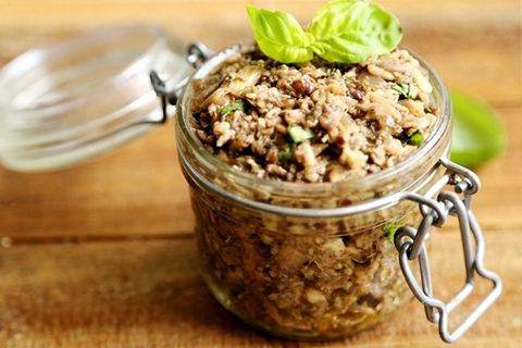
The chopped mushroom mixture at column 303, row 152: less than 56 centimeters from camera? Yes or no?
Yes

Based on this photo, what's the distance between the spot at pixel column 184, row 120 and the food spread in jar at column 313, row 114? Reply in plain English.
Estimated: 4.5 centimeters.

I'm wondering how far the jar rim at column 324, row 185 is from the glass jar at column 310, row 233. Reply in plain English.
My estimate is 1.8 centimeters.

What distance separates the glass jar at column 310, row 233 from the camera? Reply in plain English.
31.6 centimeters from the camera.

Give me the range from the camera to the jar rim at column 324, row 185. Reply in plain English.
30.6 centimeters.

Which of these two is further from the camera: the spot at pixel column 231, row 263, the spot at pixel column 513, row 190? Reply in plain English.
The spot at pixel column 513, row 190, it's more distant.

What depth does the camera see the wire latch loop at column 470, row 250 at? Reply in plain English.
33.5 centimeters.

